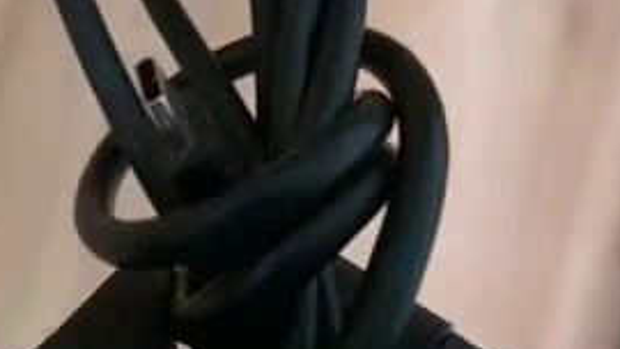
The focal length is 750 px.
Question: distance from camera to pixel x=223, y=14 (millimetres)? Number only.
Answer: 182

Question: Of pixel x=609, y=14 and pixel x=159, y=173, which lies nearer to the camera?
Answer: pixel x=159, y=173

Question: Determine whether pixel x=88, y=331 is located at a distance greater than 40 mm from the camera. Yes or no?
Answer: yes

Question: How far from pixel x=609, y=14 is pixel x=159, y=173 (millimetres)? Number only.
Answer: 217

